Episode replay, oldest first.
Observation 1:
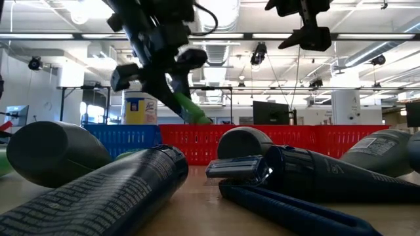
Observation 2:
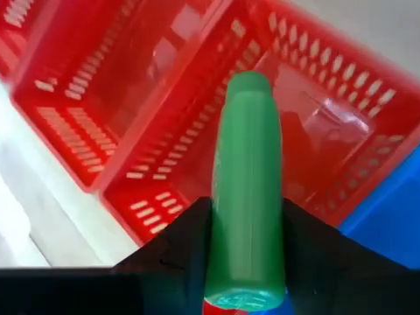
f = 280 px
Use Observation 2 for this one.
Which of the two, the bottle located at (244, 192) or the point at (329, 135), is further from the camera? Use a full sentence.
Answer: Comparing how far the bottle located at (244, 192) and the point at (329, 135) are from the camera, the farther is the point at (329, 135).
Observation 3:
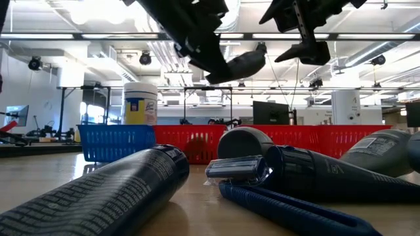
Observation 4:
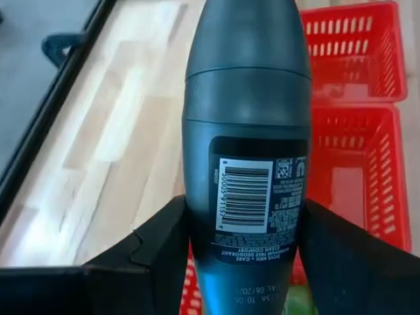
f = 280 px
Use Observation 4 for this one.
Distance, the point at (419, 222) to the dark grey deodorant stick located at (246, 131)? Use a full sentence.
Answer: From the point at (419, 222) to the dark grey deodorant stick located at (246, 131) it is 216 mm.
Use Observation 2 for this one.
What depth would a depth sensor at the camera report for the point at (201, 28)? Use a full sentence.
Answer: The camera is separated from the point at (201, 28) by 151 mm.
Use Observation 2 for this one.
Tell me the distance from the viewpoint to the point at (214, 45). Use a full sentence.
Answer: The distance from the camera to the point at (214, 45) is 159 mm.
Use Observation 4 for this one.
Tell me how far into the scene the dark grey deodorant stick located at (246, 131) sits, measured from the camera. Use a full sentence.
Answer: The dark grey deodorant stick located at (246, 131) is at a depth of 80 mm.
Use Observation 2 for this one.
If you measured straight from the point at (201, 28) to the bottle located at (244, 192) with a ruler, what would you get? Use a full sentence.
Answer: Taking depth into account, the point at (201, 28) and the bottle located at (244, 192) are 102 mm apart.
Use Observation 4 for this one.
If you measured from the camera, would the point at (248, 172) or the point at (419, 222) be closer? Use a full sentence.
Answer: Between the point at (248, 172) and the point at (419, 222), the one that comes first in depth is the point at (248, 172).
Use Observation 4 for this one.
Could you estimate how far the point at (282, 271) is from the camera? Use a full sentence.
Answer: The scene depth at the point at (282, 271) is 91 mm.
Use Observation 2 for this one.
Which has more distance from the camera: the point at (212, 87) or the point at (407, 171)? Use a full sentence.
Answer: As for the point at (407, 171) and the point at (212, 87), the farther away is the point at (212, 87).
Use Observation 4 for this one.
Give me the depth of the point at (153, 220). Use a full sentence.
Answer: The scene depth at the point at (153, 220) is 84 mm.
